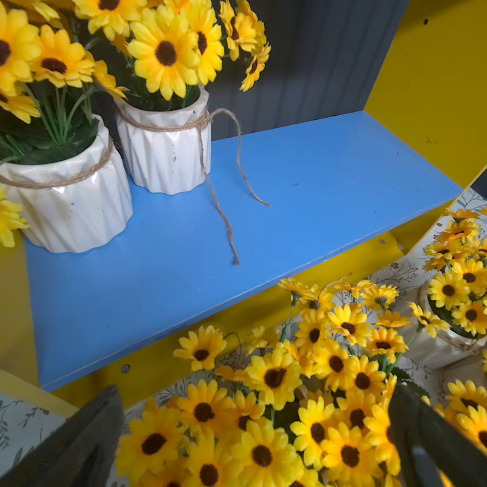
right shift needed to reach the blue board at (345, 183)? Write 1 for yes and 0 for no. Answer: 1
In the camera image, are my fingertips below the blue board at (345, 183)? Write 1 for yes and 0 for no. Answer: 1.
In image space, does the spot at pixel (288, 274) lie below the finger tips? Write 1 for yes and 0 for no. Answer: 0.
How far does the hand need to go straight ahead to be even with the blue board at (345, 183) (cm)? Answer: Around 27.6 cm.
